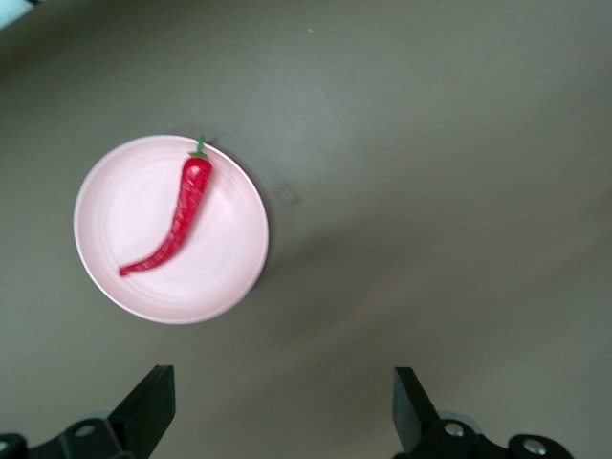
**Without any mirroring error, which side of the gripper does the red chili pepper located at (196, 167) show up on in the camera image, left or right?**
Left.

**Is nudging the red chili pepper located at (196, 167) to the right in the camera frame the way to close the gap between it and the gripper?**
Yes.

